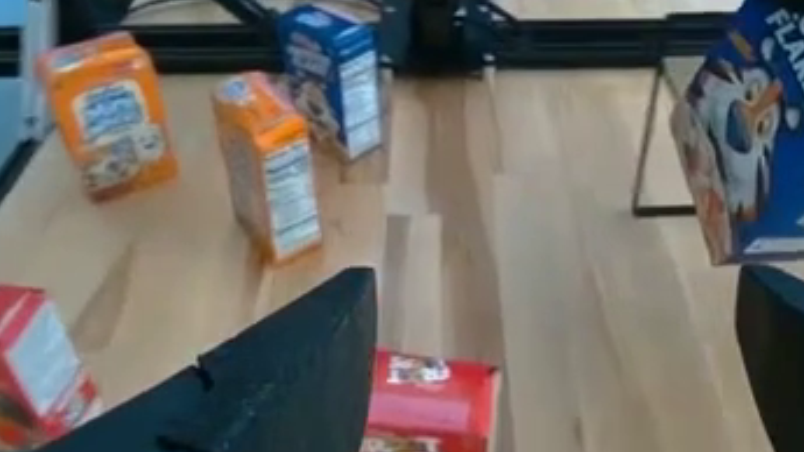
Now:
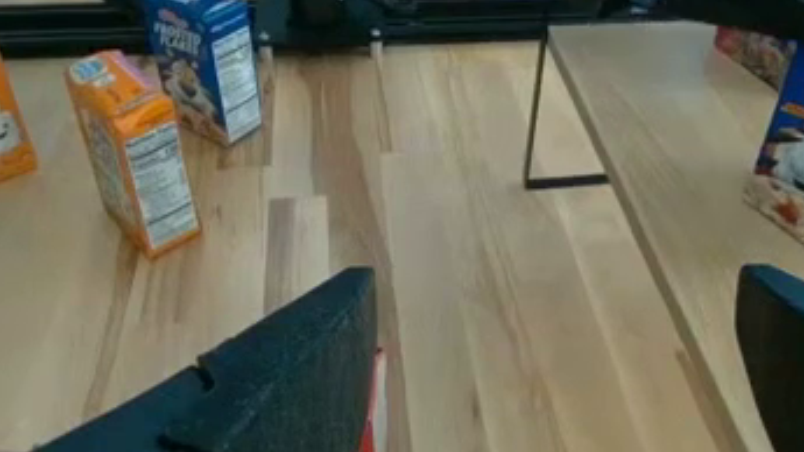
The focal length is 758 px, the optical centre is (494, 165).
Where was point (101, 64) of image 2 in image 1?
[244, 84]
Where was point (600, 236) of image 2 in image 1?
[707, 268]
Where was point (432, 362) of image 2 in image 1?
[538, 382]
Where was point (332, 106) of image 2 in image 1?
[447, 127]
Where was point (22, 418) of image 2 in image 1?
hidden
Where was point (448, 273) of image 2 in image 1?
[555, 296]
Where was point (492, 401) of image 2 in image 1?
[596, 426]
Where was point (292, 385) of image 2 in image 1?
on the gripper
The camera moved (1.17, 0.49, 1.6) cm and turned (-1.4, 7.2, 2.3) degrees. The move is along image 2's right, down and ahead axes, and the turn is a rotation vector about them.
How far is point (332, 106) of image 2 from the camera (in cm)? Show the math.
Same point in image 1: (447, 127)
Lens distortion: small
With the camera's turn undone = (447, 127) rotated by (1.4, -7.2, -2.3) degrees = (348, 112)
Disparity in x = 348 - 332 = 16 px
Pixels from centre = 348 - 494 = -146 px
Depth = (focal length * move right - pixels from centre * move ahead) / disparity = (758 * 1.17 - (-146) * 1.6) / 16 = (886.86 - (-233.6)) / 16 = 1120.46 / 16 = 70.0 cm
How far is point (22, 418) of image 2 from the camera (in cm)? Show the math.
Same point in image 1: hidden, so can't triangulate
Estimated depth: about 43.2 cm
